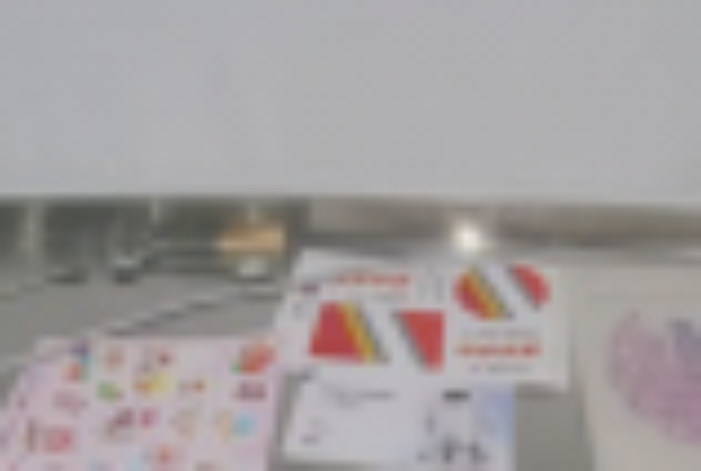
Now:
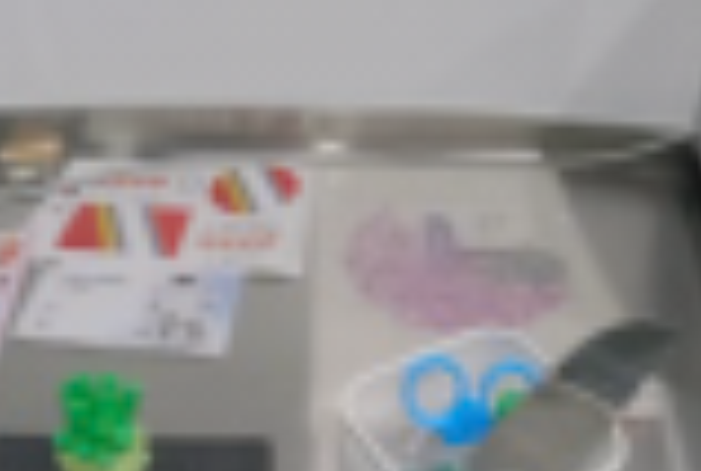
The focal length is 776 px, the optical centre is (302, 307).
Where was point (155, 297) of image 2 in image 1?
[429, 415]
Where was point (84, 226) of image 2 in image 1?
[334, 331]
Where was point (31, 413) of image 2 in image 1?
out of view
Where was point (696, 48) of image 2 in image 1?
out of view
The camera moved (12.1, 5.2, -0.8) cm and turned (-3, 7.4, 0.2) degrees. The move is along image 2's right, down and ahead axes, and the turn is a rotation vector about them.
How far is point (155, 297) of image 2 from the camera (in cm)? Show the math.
Same point in image 1: (429, 415)
Lens distortion: small
Without the rotation = (429, 415) rotated by (3, -7.4, -0.2) degrees = (328, 372)
Parallax in x = 328 - 155 = 173 px
Pixels from centre = 328 - 302 = 26 px
Depth = (focal length * move right - pixels from centre * move ahead) / parallax = (776 * 12.1 - 26 * (-0.8)) / 173 = (9389.6 - (-20.8)) / 173 = 9410.4 / 173 = 54.4 cm
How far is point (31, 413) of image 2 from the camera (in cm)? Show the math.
Same point in image 1: out of view, so can't triangulate
Depth by eye ≈ 46.0 cm
